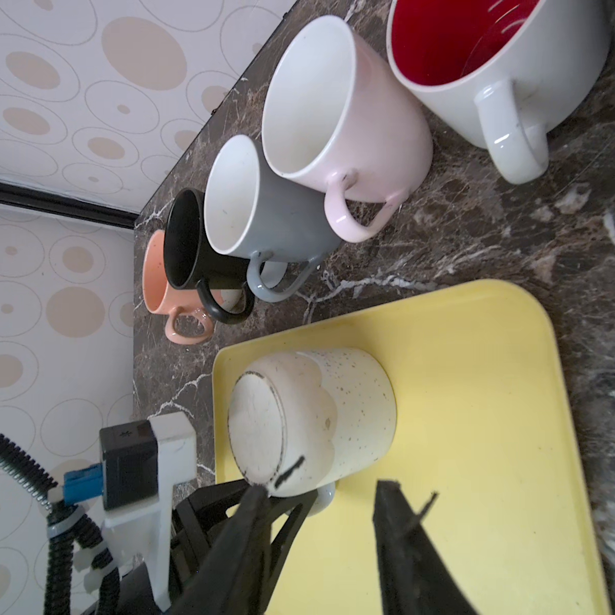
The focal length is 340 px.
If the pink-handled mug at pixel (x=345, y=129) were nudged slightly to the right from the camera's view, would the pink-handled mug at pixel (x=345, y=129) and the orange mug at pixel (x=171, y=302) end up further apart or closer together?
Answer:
Further apart
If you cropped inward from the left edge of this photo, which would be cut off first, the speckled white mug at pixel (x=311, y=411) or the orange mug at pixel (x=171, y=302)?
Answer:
The orange mug
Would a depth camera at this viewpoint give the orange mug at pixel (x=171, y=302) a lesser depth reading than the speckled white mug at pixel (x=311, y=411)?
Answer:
No
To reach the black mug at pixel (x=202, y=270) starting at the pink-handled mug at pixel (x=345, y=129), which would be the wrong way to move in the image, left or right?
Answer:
Right
